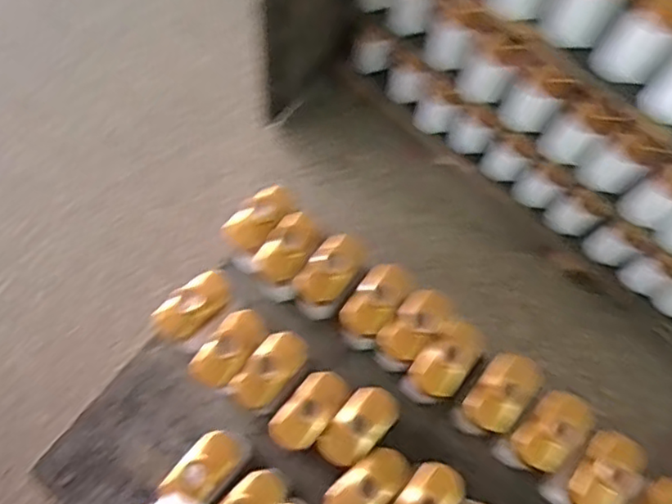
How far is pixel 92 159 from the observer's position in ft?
4.051

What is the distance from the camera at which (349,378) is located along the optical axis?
39.91 inches

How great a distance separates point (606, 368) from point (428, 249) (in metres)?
0.375

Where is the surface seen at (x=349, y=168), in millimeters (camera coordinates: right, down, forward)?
(26, -165, 1225)

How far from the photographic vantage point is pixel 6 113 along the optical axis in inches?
48.45

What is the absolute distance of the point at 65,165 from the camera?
3.999ft

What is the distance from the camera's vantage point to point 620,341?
3.589ft

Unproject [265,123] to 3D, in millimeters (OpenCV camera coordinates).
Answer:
(-141, -256, 1245)

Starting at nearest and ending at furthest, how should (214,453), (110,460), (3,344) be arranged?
(214,453) → (110,460) → (3,344)

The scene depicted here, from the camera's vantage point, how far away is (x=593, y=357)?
3.600ft

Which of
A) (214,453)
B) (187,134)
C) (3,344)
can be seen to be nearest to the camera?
(214,453)

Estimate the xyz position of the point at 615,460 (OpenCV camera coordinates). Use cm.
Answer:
(37.5, 28.0, 83.6)

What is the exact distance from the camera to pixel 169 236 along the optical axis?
1142mm

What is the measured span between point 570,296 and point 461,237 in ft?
0.721

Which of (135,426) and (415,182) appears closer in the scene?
(135,426)

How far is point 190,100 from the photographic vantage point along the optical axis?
1.284 meters

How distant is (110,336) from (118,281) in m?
0.103

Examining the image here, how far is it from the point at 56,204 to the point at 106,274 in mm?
178

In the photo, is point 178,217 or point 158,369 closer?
point 158,369

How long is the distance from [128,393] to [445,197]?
641mm

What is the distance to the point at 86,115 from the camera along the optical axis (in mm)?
1263

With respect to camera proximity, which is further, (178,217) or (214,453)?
(178,217)

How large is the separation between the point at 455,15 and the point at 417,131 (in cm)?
31.6
